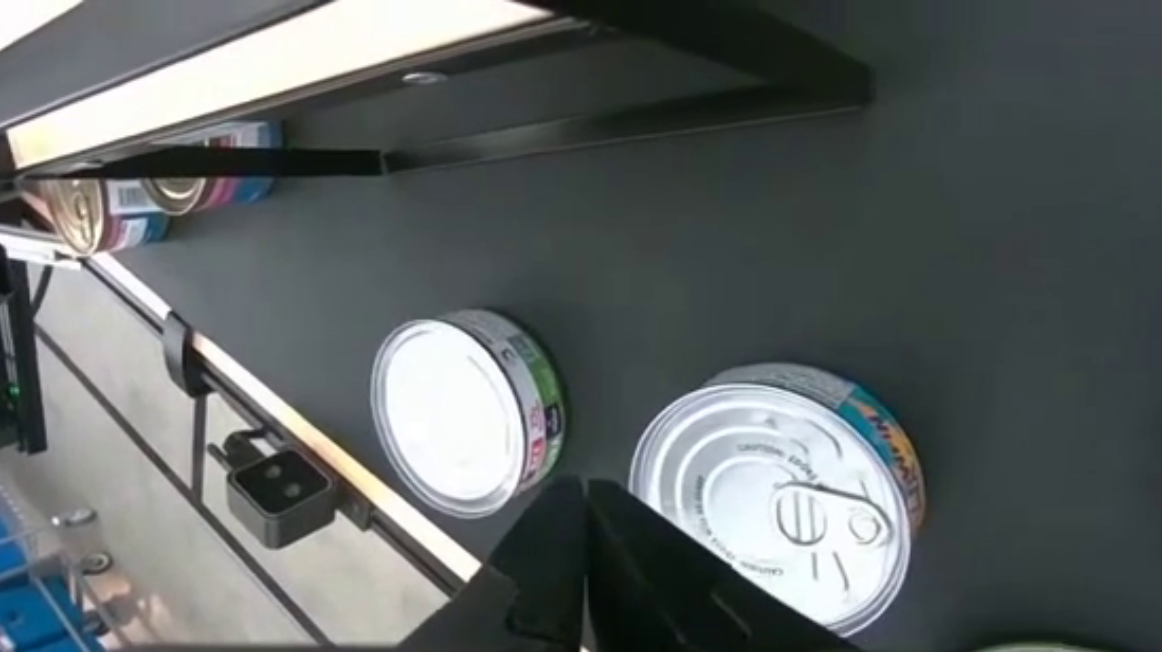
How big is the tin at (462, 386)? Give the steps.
Physical size: about 8.1 cm
Opposite edges: (445, 316), (494, 511)
Size in the image = sqrt((494 - 445)^2 + (511 - 316)^2) = 201 px
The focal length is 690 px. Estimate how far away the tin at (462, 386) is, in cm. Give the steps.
Distance = focal length * physical size / size in the image = 690 * 8.1 / 201 = 27.8 cm
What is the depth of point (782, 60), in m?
0.129
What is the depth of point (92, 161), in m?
0.184
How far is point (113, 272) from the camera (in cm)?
51.8
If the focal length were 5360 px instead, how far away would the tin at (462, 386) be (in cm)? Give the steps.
Distance = focal length * physical size / size in the image = 5360 * 8.1 / 201 = 216.0 cm
